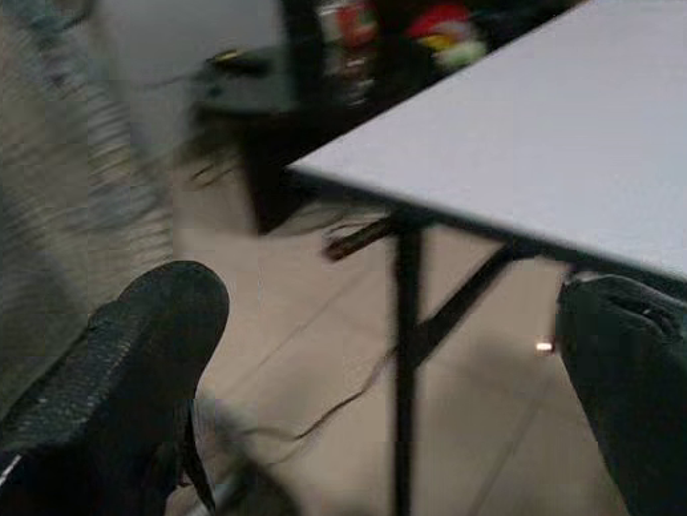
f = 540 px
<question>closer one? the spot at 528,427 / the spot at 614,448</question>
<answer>The spot at 614,448.</answer>
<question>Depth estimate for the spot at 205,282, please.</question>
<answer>About 9.6 cm.</answer>
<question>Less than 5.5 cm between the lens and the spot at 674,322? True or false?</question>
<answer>False.</answer>
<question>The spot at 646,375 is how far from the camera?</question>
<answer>About 7.4 cm.</answer>
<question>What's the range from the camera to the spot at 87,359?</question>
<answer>About 6.6 cm.</answer>
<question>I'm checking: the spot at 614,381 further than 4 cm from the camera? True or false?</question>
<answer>True.</answer>
